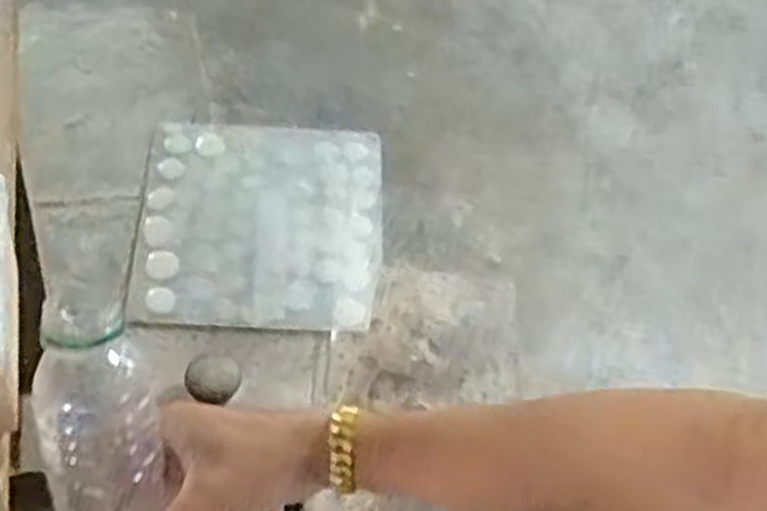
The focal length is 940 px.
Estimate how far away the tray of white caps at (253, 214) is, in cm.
73.3
